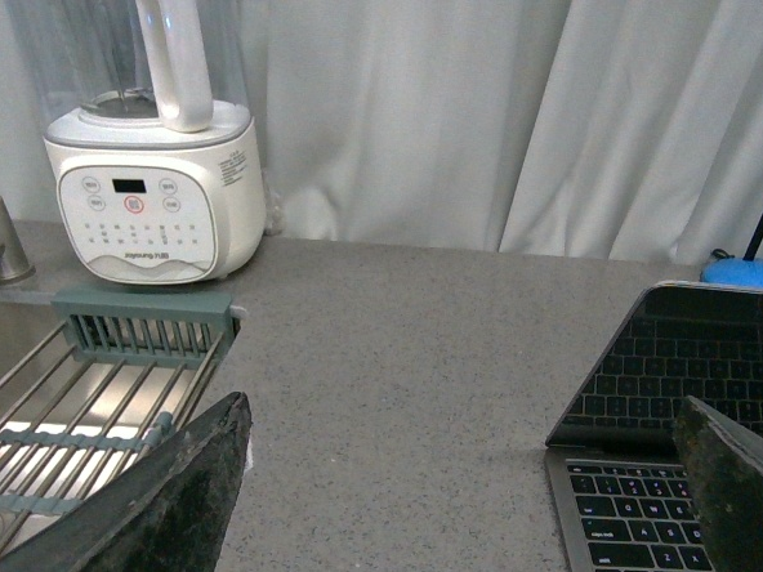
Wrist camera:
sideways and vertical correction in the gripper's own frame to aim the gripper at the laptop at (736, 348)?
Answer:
17.7 cm to the right / 9.5 cm down
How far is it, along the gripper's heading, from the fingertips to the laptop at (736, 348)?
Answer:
16.5 cm
